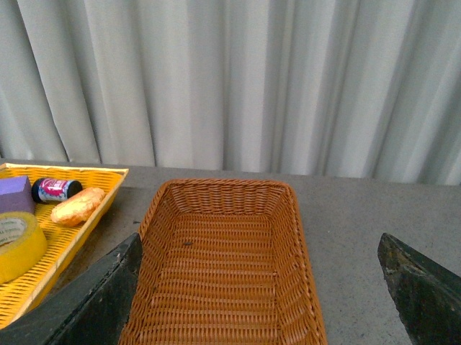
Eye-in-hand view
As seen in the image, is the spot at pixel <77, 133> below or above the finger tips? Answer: above
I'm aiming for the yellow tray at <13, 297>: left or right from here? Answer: left
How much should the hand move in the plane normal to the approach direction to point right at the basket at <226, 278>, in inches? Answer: 0.6 in left; 10.3 in down
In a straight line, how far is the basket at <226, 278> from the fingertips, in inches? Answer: 13.1 in
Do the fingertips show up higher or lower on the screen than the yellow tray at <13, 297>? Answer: higher
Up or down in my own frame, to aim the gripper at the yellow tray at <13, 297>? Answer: down
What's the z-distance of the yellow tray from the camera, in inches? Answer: 15.2 in
